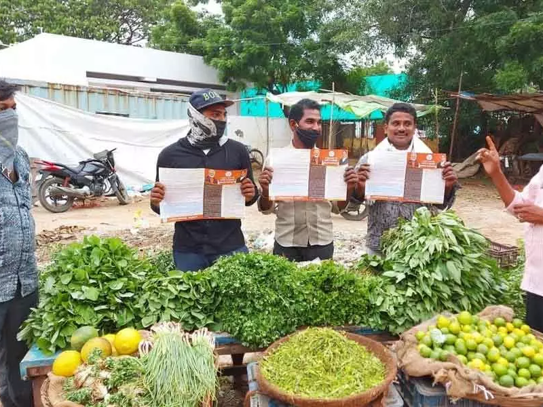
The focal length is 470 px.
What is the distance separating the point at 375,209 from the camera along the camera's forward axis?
386cm

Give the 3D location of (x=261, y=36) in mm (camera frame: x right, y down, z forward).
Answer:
(-449, -7695, 21609)

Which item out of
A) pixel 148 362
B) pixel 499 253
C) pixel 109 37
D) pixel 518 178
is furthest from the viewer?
pixel 109 37

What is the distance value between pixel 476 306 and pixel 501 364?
684mm

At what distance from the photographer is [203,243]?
3.61 m

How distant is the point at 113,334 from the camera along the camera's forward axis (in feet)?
9.23

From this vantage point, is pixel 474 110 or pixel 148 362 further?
pixel 474 110

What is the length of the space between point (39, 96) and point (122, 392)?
42.2ft

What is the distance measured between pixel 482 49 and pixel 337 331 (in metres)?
16.4

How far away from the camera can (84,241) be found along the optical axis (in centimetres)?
319

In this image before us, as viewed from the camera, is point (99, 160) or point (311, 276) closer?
point (311, 276)

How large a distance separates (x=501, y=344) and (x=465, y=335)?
0.21 m

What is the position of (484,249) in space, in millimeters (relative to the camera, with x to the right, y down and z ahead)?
(1478, 318, 3230)

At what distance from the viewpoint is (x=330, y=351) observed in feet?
8.27

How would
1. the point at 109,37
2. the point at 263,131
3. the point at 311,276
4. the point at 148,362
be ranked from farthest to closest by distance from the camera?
the point at 109,37 → the point at 263,131 → the point at 311,276 → the point at 148,362

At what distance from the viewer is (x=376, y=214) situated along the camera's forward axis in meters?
3.85

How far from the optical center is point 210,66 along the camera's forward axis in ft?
77.4

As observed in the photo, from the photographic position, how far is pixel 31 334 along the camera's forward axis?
2888 mm

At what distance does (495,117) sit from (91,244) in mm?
20513

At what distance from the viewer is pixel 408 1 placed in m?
17.0

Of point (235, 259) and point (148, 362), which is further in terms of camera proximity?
point (235, 259)

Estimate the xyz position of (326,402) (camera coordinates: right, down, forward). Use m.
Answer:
(0.26, 0.92, 2.17)

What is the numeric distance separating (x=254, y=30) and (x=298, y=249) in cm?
1977
